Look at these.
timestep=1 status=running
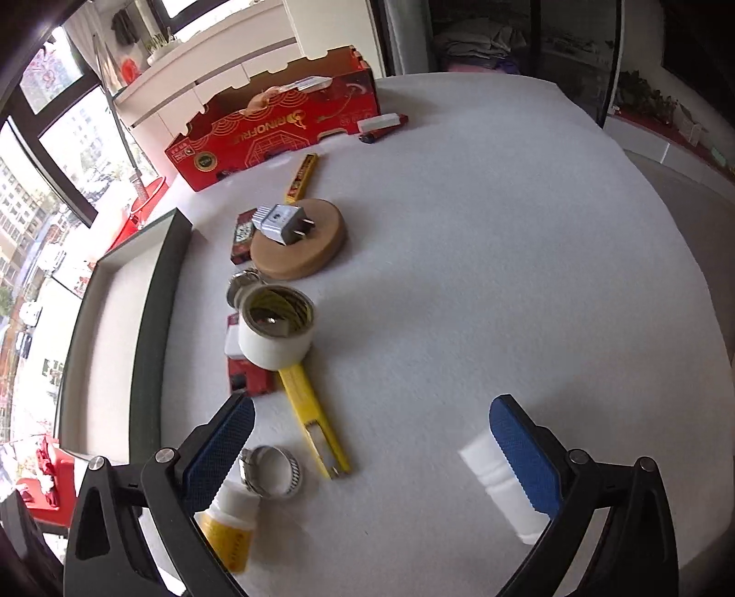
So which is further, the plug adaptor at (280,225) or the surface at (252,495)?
the plug adaptor at (280,225)
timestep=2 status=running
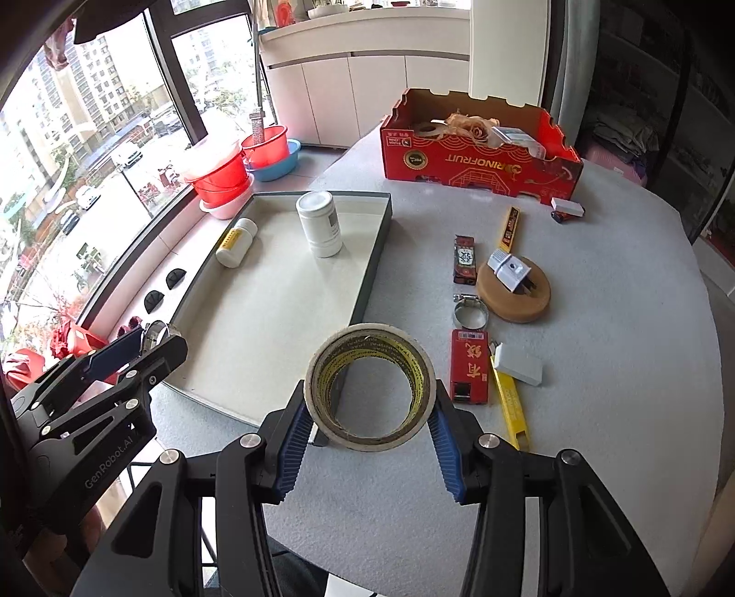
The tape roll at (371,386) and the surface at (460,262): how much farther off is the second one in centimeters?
approximately 4.5 cm
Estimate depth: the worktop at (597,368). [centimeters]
approximately 21.9 cm
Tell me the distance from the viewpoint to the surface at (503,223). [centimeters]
approximately 33.1 cm
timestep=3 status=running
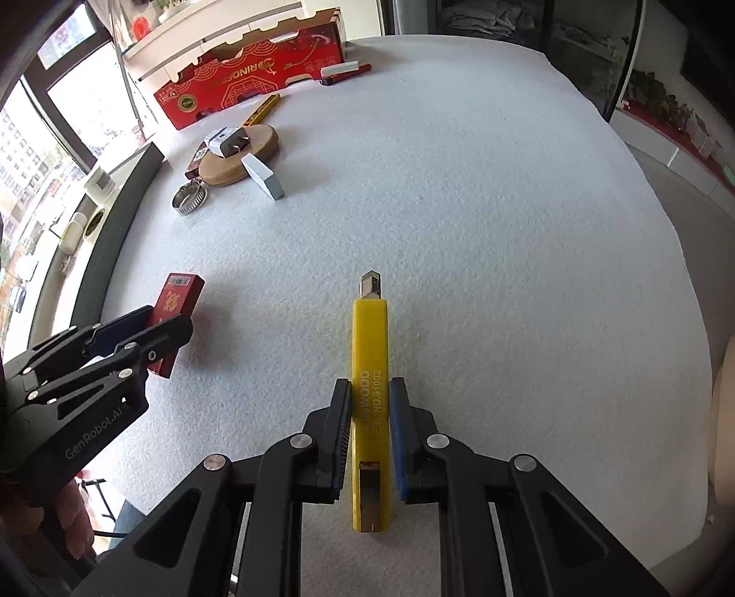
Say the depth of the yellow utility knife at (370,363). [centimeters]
approximately 11.7 cm
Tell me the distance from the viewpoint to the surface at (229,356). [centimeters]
approximately 15.3 cm
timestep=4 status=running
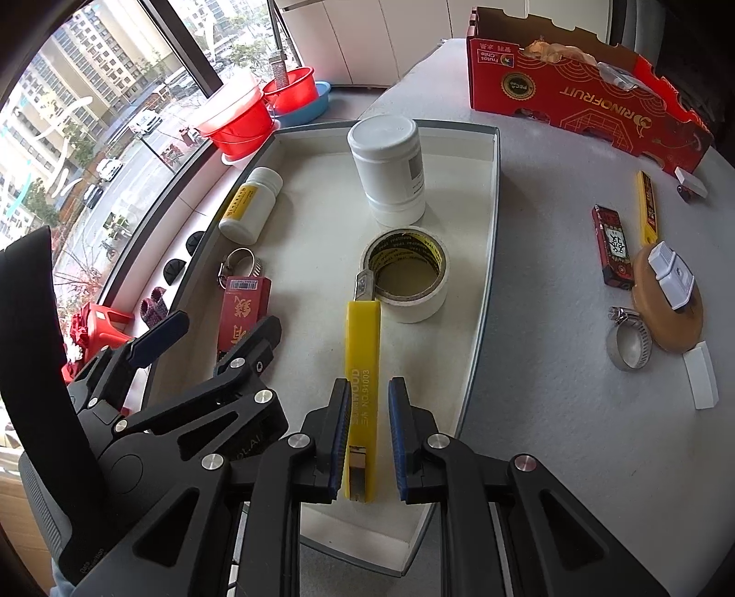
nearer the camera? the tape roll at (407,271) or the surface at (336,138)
the tape roll at (407,271)
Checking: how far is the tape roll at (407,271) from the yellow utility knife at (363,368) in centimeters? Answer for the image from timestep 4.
approximately 7.5 cm
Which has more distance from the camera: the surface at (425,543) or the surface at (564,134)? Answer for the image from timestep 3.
the surface at (564,134)
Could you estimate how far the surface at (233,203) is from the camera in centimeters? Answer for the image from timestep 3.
approximately 20.3 cm
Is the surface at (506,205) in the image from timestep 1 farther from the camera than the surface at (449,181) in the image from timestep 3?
yep
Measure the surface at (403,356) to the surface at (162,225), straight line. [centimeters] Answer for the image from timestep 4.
approximately 143.3 cm
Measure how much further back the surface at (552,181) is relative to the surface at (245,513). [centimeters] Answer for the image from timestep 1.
approximately 9.8 cm
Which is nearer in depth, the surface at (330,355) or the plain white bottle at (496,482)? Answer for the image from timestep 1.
the plain white bottle at (496,482)
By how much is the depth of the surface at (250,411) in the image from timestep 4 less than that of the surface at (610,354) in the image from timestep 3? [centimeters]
3.1 cm
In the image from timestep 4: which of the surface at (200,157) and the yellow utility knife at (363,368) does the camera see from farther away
the surface at (200,157)
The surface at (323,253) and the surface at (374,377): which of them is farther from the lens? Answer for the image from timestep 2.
the surface at (323,253)
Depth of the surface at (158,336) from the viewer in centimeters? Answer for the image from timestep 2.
approximately 15.8 cm
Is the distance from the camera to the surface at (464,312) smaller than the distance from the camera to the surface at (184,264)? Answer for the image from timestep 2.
yep
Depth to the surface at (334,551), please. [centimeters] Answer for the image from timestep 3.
approximately 10.7 cm
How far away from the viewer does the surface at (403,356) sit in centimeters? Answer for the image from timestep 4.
approximately 15.9 cm
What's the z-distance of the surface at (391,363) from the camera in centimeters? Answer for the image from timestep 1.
approximately 17.7 cm
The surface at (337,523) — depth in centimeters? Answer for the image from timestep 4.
approximately 13.5 cm
